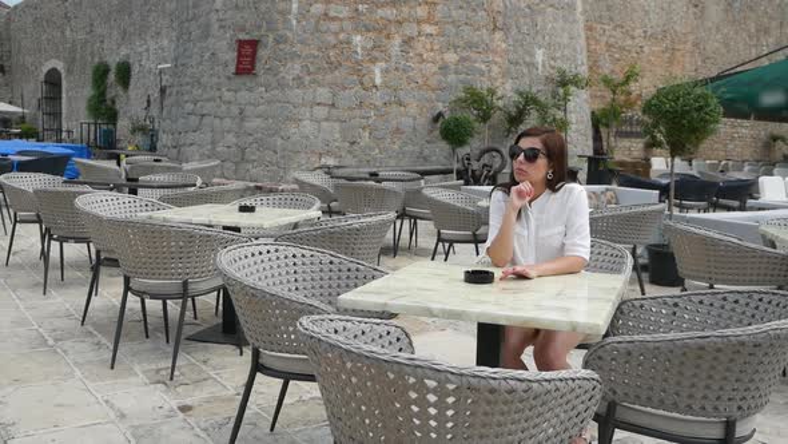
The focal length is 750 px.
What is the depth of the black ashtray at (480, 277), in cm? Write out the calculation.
Endpoints: (463, 276), (494, 276)
Real size ≈ 9.0 cm
Apparent size = 494 − 463 = 31 px
Distance from the camera = focal length × real size ÷ apparent size = 750 × 9.0 ÷ 31 = 217.7 cm
